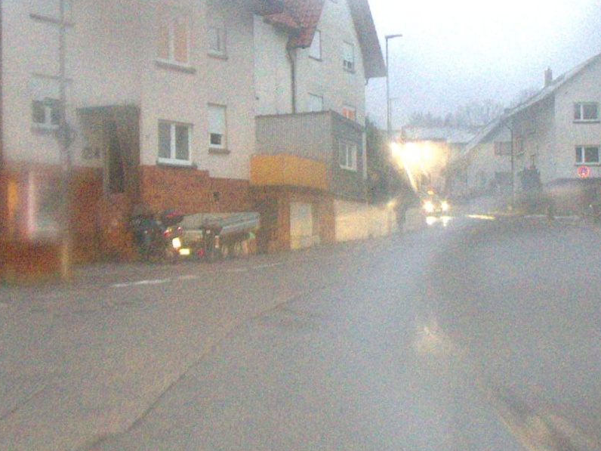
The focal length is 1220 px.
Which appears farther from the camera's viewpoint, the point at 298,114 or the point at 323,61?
the point at 323,61

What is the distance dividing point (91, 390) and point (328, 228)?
32155 mm

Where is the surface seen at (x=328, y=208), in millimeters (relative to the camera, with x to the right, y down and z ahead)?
(943, -547, 41972)

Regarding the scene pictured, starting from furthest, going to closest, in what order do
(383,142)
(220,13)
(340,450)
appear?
(383,142) → (220,13) → (340,450)

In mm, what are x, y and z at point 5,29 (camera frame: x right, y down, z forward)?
(-7477, -4740, 30780)

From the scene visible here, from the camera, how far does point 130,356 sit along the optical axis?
11.4 meters

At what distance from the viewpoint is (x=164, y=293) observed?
18.6m

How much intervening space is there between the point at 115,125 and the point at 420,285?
1445 centimetres

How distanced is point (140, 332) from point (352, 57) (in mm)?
44015

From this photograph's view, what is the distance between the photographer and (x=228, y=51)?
127 feet

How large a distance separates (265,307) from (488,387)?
7.24 meters

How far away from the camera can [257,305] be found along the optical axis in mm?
17009

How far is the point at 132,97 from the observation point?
108ft

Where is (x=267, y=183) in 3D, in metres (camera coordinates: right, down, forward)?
(-1.18, -1.44, 43.44)

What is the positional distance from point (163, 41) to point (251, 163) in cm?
639

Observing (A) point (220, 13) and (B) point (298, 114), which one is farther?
(B) point (298, 114)

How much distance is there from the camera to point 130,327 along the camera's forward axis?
14314 millimetres

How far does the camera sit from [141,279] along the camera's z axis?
23.0 meters

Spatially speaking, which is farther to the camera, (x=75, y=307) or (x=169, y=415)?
(x=75, y=307)

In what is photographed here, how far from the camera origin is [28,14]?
1234 inches

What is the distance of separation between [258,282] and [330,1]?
35.1 m

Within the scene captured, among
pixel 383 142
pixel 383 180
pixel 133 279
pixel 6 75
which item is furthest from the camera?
pixel 383 142

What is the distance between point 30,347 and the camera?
12104mm
